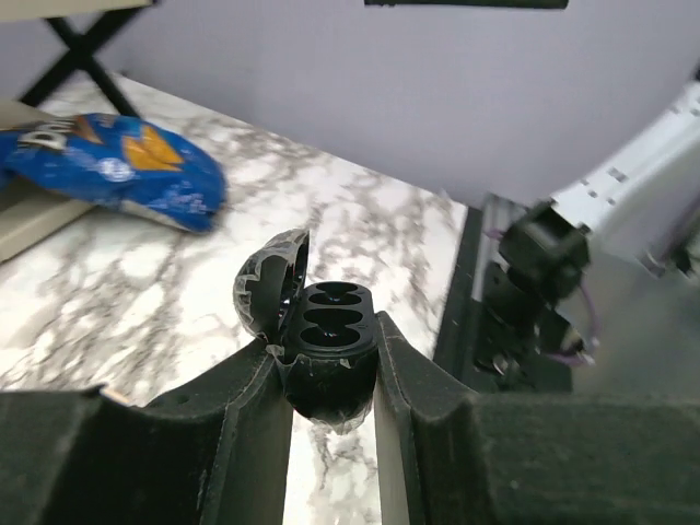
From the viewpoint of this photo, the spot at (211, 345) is 41.2cm away.
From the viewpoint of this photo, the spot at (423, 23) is 64.2cm away.
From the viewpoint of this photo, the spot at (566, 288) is 44.2cm away.
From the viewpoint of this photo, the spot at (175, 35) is 77.5cm away.
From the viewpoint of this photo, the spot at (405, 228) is 64.2cm away.
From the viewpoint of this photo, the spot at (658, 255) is 70.5cm away.
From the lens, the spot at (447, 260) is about 60.5cm away.
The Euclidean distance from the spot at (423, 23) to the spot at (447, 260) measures 36.2cm.
